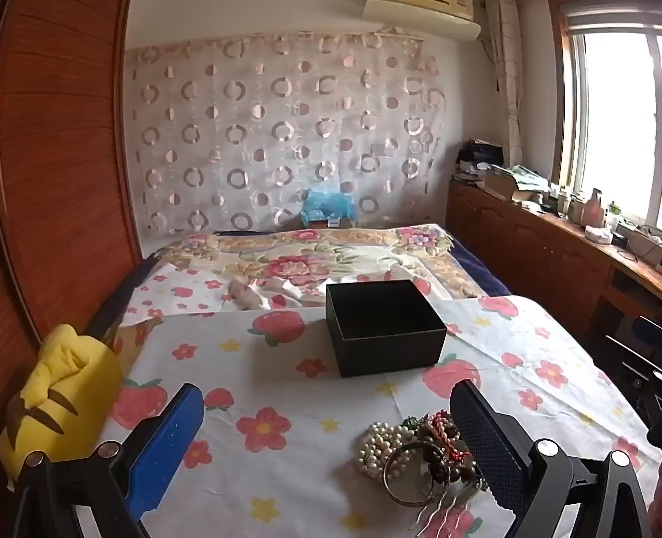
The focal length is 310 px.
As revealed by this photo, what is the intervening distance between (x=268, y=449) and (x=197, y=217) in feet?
6.952

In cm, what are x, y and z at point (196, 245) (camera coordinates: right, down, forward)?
(-63.9, -12.3, 135.1)

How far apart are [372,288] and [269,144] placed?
1.830 metres

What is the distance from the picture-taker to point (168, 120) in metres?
1.730

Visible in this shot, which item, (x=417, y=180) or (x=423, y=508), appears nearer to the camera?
(x=423, y=508)

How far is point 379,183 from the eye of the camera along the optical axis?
85.79 inches

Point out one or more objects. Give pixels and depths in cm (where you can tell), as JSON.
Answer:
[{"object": "yellow plush toy", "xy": [62, 402]}, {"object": "strawberry-print cloth", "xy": [277, 481], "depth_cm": 21.5}, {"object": "cluttered wooden counter", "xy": [575, 238], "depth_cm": 111.7}, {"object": "floral quilt", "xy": [307, 258], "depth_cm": 132.1}, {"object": "wooden wardrobe", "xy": [30, 159]}]

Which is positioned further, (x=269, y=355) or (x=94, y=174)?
(x=94, y=174)

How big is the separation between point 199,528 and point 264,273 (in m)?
1.052

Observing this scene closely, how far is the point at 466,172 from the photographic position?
6.858ft

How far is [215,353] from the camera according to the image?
0.370m

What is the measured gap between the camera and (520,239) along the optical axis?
152.7cm

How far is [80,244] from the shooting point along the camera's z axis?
2.471 ft

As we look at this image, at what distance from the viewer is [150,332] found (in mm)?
399

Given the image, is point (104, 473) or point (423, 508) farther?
point (423, 508)

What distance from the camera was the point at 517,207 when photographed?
1531 millimetres

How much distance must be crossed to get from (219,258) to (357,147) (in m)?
1.323

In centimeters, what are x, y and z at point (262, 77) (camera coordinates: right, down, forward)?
(-45.1, -131.5, 173.8)
